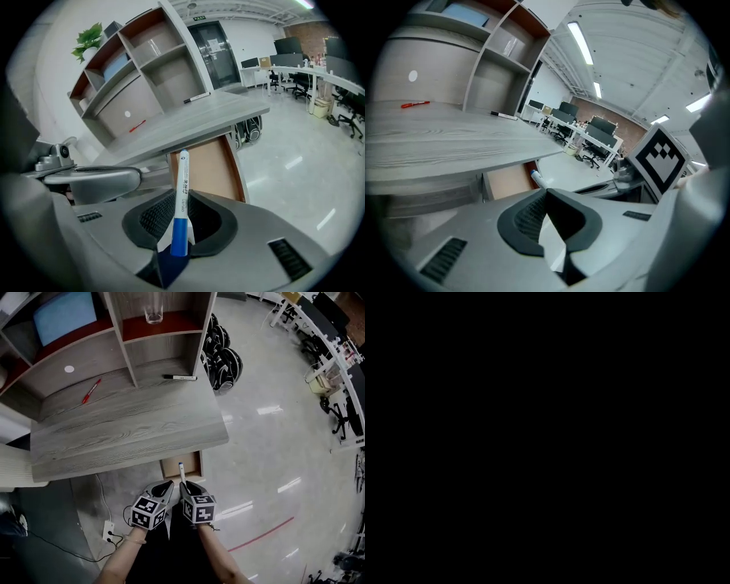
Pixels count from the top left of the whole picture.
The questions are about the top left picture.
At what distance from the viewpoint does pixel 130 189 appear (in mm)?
78

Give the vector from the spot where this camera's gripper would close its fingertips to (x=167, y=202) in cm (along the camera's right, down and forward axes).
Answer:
(-1.0, 0.8, -2.4)

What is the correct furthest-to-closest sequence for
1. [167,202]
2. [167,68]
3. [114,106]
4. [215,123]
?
1. [114,106]
2. [167,68]
3. [215,123]
4. [167,202]

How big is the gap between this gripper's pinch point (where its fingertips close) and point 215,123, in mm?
134

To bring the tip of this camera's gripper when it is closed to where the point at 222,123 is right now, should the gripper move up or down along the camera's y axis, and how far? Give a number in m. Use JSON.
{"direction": "up", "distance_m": 0.095}

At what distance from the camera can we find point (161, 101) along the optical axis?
0.477 m

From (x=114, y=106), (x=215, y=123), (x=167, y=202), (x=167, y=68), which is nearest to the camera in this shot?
(x=167, y=202)

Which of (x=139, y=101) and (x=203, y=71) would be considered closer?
(x=203, y=71)

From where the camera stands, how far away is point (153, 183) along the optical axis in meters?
0.717

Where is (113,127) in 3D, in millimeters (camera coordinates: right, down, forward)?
(-596, -162, 622)

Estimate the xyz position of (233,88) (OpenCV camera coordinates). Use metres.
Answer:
(1.689, -1.864, 2.270)

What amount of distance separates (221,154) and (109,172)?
0.275 metres

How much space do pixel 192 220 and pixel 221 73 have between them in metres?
3.414

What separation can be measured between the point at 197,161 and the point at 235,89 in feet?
10.395

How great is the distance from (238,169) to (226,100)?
0.207 metres

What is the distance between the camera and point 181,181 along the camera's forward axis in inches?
4.58

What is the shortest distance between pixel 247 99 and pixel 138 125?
589 mm

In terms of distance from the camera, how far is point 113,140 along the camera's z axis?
0.639 meters

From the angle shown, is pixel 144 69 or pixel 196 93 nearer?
pixel 144 69

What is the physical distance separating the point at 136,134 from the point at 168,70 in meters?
0.415

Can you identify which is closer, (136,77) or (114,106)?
(136,77)

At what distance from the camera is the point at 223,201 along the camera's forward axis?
0.069 m

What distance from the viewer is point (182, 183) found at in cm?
11.4

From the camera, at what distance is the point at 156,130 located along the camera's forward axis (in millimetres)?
278

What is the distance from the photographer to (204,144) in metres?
0.288

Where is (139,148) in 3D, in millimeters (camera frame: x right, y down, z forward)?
(-123, 9, 231)

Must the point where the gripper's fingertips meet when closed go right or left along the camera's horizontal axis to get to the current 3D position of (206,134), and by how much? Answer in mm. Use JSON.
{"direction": "right", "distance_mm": 67}
